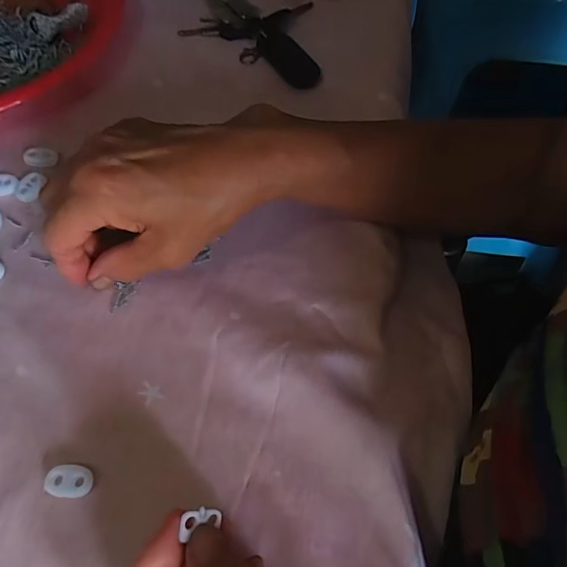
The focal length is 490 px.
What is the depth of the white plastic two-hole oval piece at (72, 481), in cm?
24.6
